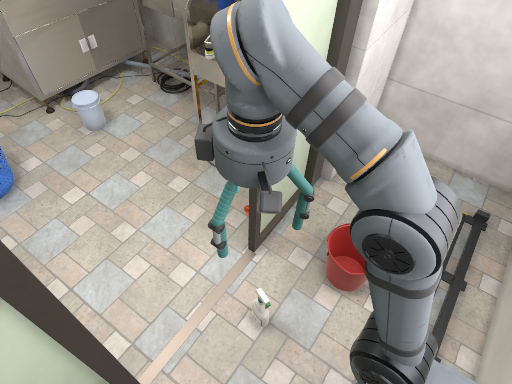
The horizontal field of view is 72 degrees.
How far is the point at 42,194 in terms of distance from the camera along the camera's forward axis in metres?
2.17

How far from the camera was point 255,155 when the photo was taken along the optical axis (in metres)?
0.38

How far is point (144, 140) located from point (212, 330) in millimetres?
1444

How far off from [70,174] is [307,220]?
5.052 ft

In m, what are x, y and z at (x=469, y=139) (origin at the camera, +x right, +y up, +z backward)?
(1.338, 0.329, -2.217)

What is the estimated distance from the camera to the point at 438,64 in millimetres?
2050

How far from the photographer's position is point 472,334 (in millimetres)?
1687

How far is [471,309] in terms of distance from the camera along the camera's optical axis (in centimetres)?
176.7

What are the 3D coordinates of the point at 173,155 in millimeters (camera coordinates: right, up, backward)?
(-564, 250, -2418)

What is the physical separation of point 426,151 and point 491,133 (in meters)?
0.41

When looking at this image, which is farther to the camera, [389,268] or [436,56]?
[436,56]

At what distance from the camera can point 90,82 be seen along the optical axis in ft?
9.68

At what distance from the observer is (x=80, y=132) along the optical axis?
8.355ft

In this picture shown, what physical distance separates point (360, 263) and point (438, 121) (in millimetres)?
1092

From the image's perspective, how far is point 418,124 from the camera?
2355mm

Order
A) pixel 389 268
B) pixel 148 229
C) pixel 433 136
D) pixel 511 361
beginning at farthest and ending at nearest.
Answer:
pixel 433 136, pixel 148 229, pixel 511 361, pixel 389 268

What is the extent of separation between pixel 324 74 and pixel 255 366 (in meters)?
1.54

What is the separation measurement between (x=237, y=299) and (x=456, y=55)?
5.849 feet

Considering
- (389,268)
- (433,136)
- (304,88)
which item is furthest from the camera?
(433,136)

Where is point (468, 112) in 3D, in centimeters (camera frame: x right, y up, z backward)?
(127.3, 47.6, -211.9)

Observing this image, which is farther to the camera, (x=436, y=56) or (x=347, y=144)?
(x=436, y=56)

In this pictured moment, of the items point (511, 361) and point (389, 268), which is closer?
point (389, 268)

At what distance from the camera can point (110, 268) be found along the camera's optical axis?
1862mm
